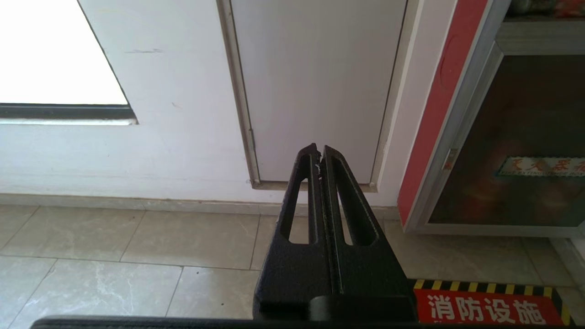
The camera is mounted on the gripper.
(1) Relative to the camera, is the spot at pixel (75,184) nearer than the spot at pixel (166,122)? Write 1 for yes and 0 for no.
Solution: 0
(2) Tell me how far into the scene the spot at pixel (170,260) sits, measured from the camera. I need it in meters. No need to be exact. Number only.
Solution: 1.3
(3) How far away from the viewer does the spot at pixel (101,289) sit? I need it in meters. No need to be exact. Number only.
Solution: 1.2
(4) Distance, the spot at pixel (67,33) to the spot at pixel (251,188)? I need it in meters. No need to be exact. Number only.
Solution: 0.9
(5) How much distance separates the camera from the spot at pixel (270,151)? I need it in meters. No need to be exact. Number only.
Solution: 1.2
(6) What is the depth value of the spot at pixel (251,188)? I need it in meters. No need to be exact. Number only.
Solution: 1.4
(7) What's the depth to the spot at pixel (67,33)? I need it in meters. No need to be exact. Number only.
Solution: 1.0
